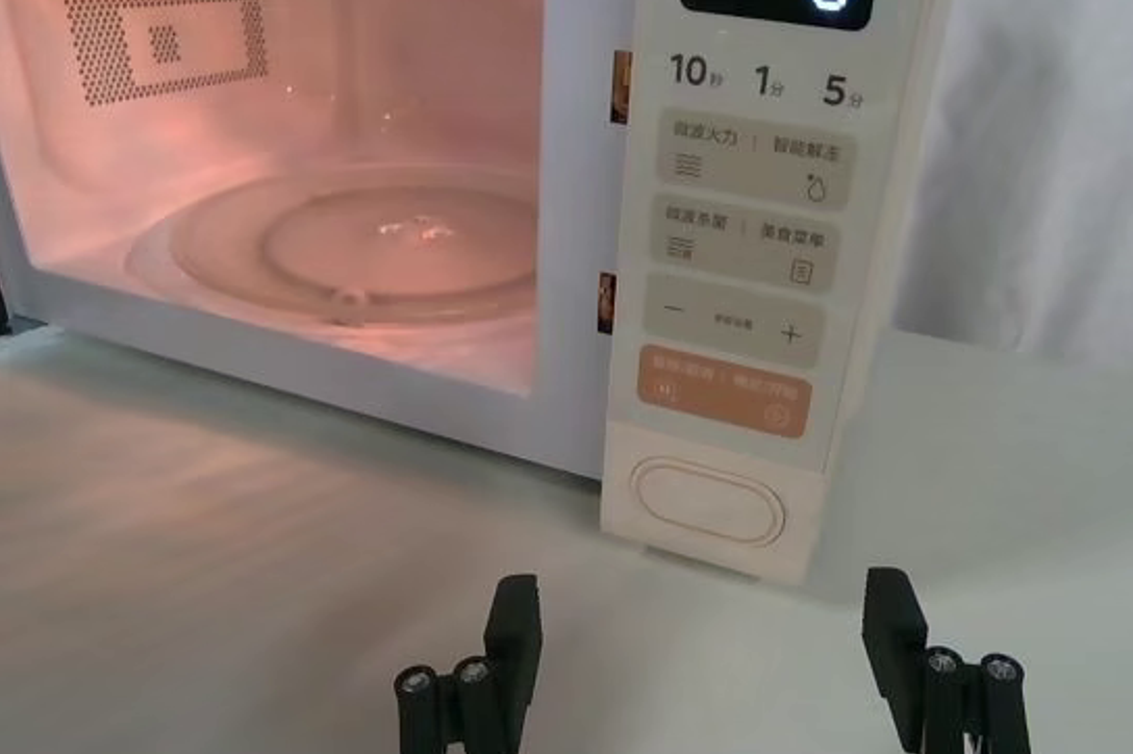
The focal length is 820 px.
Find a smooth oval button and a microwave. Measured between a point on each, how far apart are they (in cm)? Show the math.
Smooth oval button: pixel (694, 496), depth ≈ 29.4 cm
Microwave: pixel (490, 136), depth ≈ 58.5 cm
Gap across the image ≈ 23.7 cm
Depth gap = 58.5 - 29.4 = 29.1 cm
Total distance = √(gap across the image² + depth gap²) = √(23.7² + 29.1²) = 37.5 cm
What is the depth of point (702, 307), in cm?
26.2
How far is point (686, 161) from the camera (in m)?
0.24
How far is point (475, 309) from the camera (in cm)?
39.7
